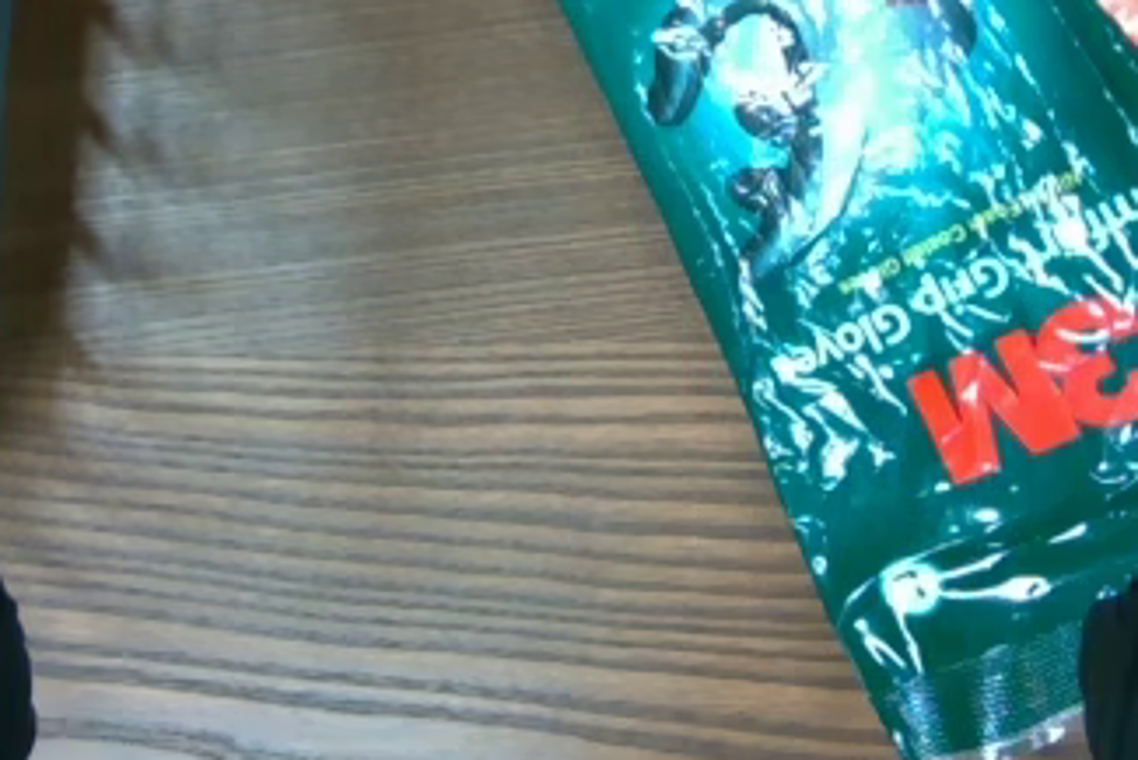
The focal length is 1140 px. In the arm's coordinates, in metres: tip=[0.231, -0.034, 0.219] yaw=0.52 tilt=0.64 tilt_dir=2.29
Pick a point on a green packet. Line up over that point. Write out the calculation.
Green packet: at (1066, 397)
Going straight down, the gripper lands at: (685, 486)
Error right in the picture ≈ 0.094 m
Error up in the picture ≈ 0.025 m
Picture right, in the arm's axes = (cos(yaw), sin(yaw)) = (cos(0.52), sin(0.52)) = (0.868, 0.497)
Picture up, in the arm's axes = (-sin(yaw), cos(yaw)) = (-0.497, 0.868)
Move = error right * picture right + error up * picture up = 0.094 * (0.868, 0.497) + 0.025 * (-0.497, 0.868) = (0.069, 0.068) m
New position = tip + move = (0.231, -0.034) + (0.069, 0.068) = (0.300, 0.034) m
Length of the move = sqrt(0.069^2 + 0.068^2) = 0.097 m
Lined up already (within 0.02 m)? 0.097 >= 0.02, so no
